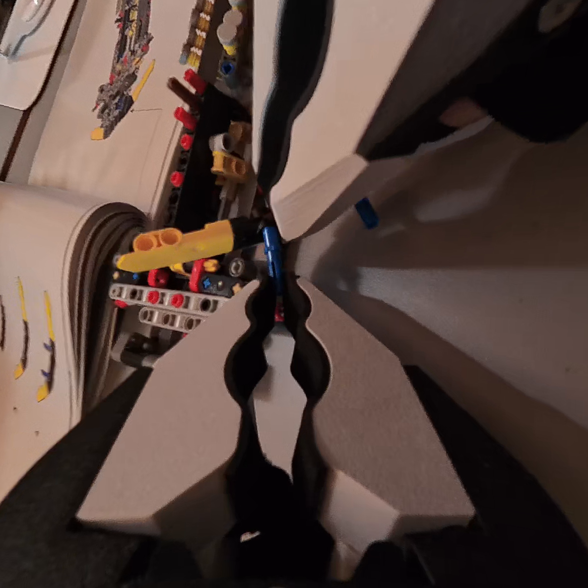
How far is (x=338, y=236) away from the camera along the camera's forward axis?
161mm

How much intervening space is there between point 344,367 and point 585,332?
6.7 cm

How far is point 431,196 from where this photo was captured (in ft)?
0.472

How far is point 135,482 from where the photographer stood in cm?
6.6

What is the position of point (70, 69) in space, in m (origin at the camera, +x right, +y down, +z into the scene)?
(-0.182, -0.179, 0.345)

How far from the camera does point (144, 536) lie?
0.058 metres

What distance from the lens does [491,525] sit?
0.201 feet

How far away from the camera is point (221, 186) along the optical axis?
0.193 meters

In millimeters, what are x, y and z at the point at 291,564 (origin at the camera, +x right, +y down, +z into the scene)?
(-1, 97, 136)

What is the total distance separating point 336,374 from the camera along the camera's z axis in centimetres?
9.2

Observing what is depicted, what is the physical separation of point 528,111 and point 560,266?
0.185 feet

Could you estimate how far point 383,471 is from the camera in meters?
0.070

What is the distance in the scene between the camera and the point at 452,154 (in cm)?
14.4

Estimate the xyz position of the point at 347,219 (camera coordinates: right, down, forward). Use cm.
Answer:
(2.1, -2.7, 16.0)
